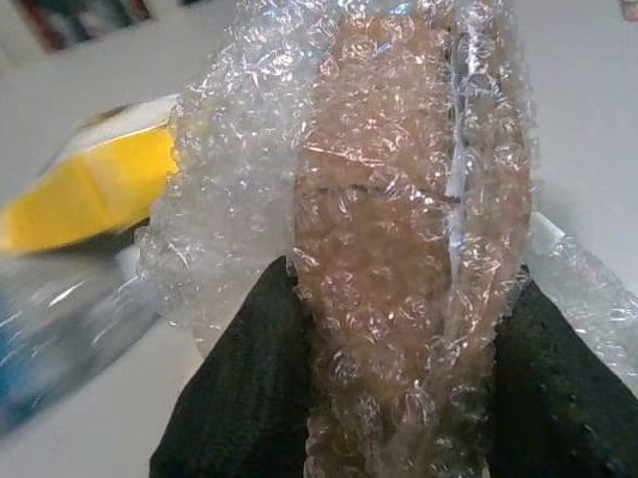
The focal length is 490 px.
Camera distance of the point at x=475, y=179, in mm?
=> 78
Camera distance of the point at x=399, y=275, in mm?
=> 76
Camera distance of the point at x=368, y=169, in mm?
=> 80
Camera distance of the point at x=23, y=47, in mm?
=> 964
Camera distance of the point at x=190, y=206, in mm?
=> 114
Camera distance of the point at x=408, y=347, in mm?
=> 74
